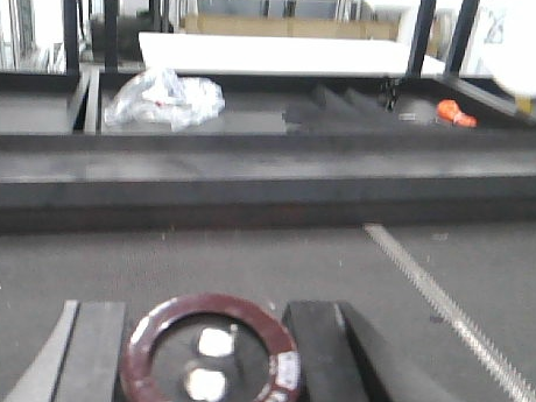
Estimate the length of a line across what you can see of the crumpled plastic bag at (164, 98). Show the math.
True size ≈ 28.7 cm
Edge pixels: (114, 96), (224, 101)
Size in the image = √((224 − 114)² + (101 − 96)²) = 110 px
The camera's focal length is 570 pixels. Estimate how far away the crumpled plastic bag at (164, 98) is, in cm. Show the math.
Depth = focal length × true size ÷ size in the image = 570 × 28.7 ÷ 110 = 148.7 cm
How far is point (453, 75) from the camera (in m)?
1.95
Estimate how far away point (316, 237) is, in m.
0.80
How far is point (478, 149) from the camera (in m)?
1.13
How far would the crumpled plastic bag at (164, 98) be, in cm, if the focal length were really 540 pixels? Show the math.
Depth = focal length × true size ÷ size in the image = 540 × 28.7 ÷ 110 = 140.9 cm
